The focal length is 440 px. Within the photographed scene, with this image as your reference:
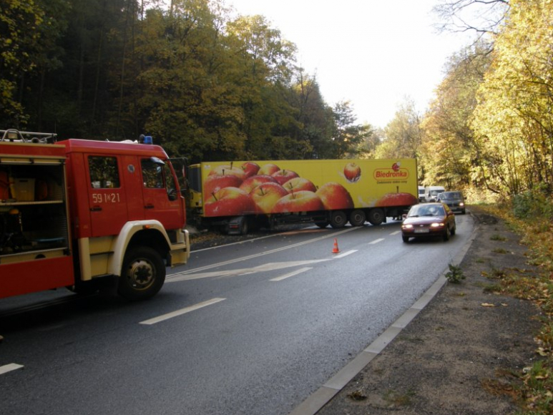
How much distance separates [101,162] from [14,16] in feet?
28.9

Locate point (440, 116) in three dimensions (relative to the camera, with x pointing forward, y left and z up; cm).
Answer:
(4638, -1745, 965)

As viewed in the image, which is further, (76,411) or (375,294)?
(375,294)

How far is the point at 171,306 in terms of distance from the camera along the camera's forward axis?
7.75 metres

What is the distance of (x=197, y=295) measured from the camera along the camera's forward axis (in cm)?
859

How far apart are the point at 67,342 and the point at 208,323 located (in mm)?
1938

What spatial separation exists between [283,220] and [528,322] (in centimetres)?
1897

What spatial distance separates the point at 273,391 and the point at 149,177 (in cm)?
557

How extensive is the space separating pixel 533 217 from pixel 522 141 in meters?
6.49

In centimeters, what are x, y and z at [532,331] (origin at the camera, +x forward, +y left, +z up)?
(557, -328, -159)

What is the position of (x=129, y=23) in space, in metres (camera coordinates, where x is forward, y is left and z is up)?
(23.65, 7.97, 10.01)

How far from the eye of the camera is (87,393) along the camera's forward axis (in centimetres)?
426

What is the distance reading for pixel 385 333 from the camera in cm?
572

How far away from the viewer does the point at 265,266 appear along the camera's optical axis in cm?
1211

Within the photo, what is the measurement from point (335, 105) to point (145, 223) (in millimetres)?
43558

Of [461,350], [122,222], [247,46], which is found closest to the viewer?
[461,350]

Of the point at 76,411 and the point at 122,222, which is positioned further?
the point at 122,222

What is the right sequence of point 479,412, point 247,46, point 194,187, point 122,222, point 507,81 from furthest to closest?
point 247,46 → point 194,187 → point 507,81 → point 122,222 → point 479,412

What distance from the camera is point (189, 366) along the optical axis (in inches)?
193

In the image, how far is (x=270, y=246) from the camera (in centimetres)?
1736

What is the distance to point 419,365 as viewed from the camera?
4559 millimetres

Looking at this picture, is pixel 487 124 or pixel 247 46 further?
pixel 247 46

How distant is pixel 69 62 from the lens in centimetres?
2272
